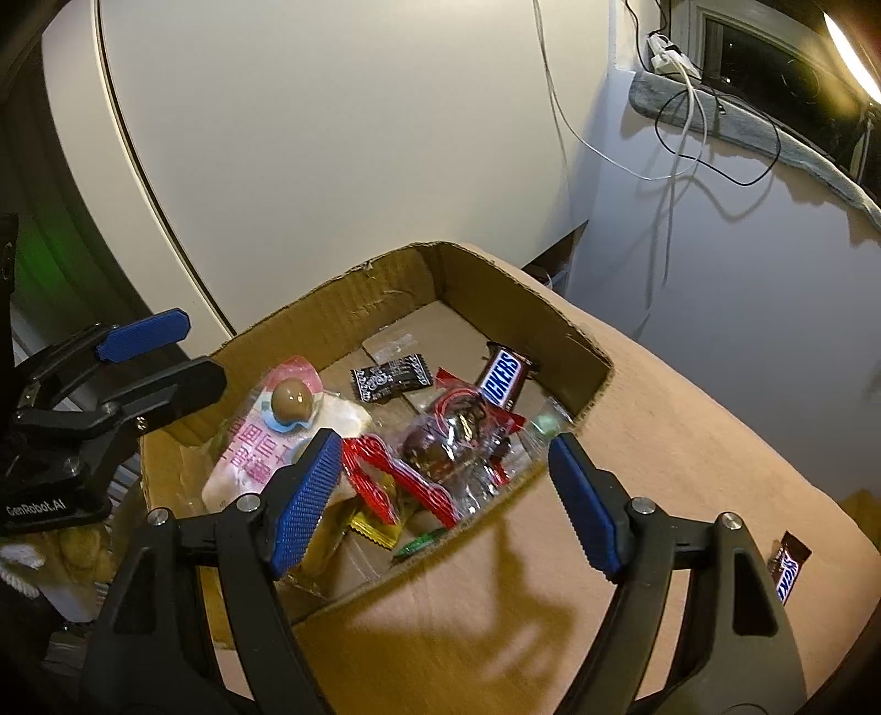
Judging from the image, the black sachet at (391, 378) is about 52 mm long.
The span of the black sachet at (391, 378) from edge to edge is 25 mm.
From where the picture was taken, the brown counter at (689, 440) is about 180 mm away.
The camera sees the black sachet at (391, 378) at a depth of 220 mm.
